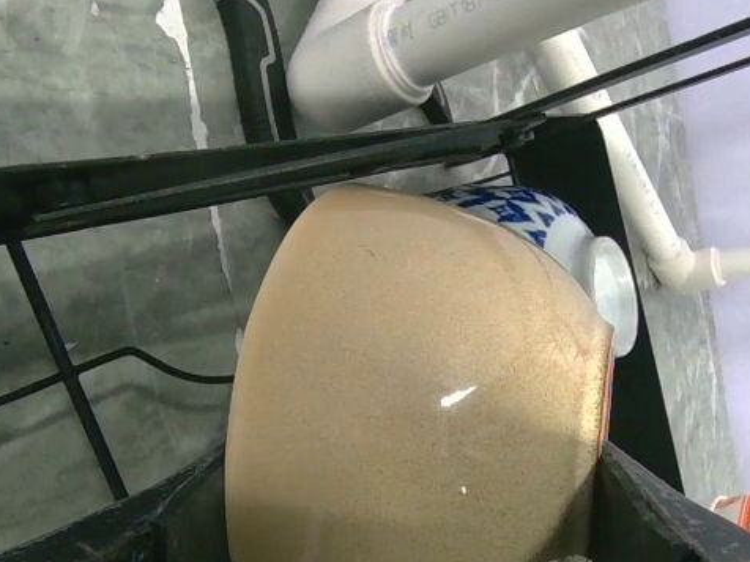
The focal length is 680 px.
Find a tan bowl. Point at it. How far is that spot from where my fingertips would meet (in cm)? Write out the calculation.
Where the fingertips would meet: at (428, 448), depth ≈ 14.9 cm
Tan bowl: at (413, 435), depth ≈ 11.5 cm
Ahead = object depth − fingertip depth = 11.5 − 14.9 = -3.4 cm
Right of the fingertips ≈ -0.1 cm
Down from the fingertips ≈ -0.6 cm
Total distance = √(ahead² + right² + down²) = √((-3.4)² + (-0.1)² + (-0.6)²) = 3.5 cm
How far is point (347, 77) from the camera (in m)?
0.22
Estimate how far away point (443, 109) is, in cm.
31.9
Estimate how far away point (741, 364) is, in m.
0.76
